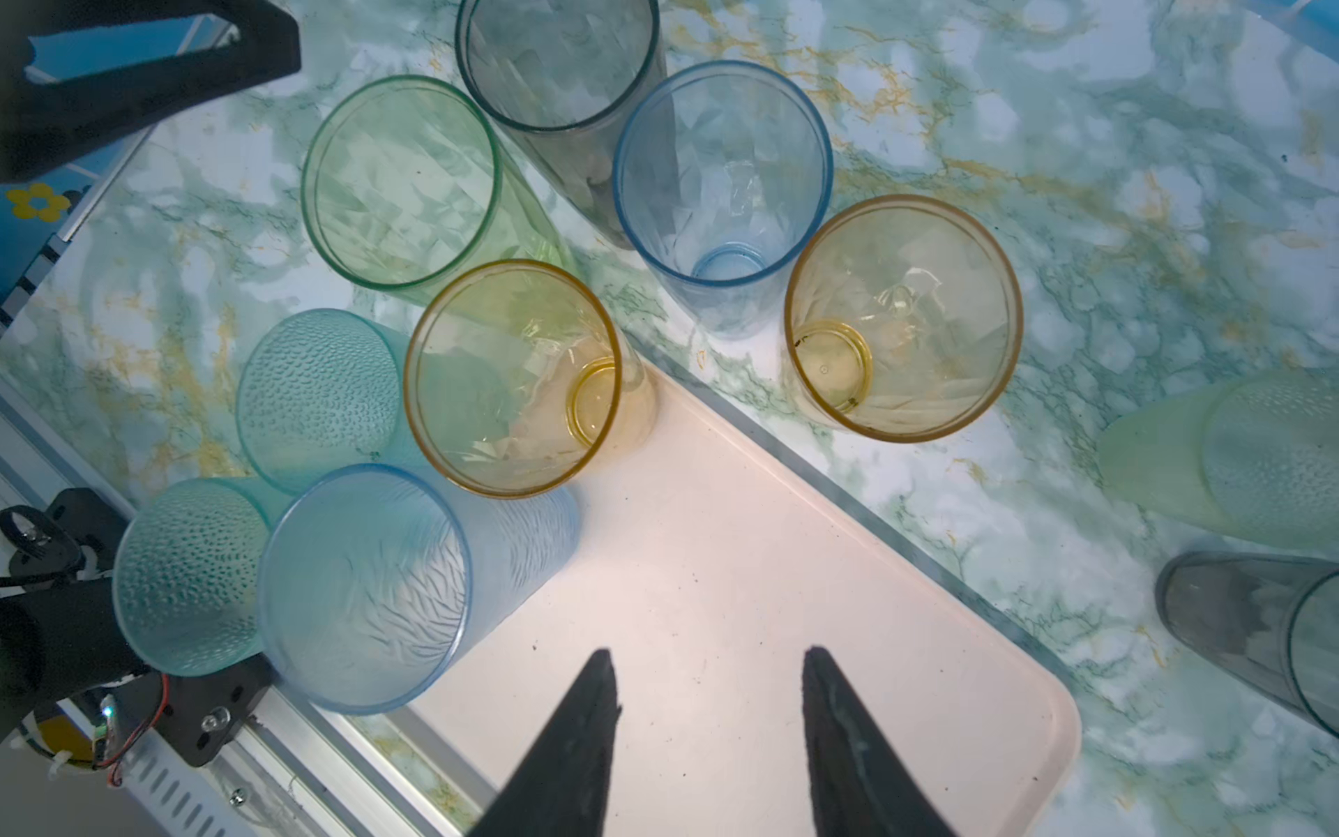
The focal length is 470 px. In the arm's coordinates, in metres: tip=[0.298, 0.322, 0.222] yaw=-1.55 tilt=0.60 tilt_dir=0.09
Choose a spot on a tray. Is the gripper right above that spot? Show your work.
Tray: at (723, 552)
Where the gripper would land: (710, 539)
Error right in the picture: about 0.009 m
Error up in the picture: about -0.007 m
Picture right, in the arm's axes = (cos(yaw), sin(yaw)) = (cos(-1.55), sin(-1.55)) = (0.021, -1.000)
Picture up, in the arm's axes = (-sin(yaw), cos(yaw)) = (1.000, 0.021)
Move = error right * picture right + error up * picture up = 0.009 * (0.021, -1.000) + (-0.007) * (1.000, 0.021) = (-0.007, -0.009) m
Target = tip + move = (0.298, 0.322) + (-0.007, -0.009) = (0.291, 0.313) m
Length of the move = sqrt((-0.007)^2 + (-0.009)^2) = 0.011 m
Lined up (within 0.02 m)? 0.011 < 0.02, so yes
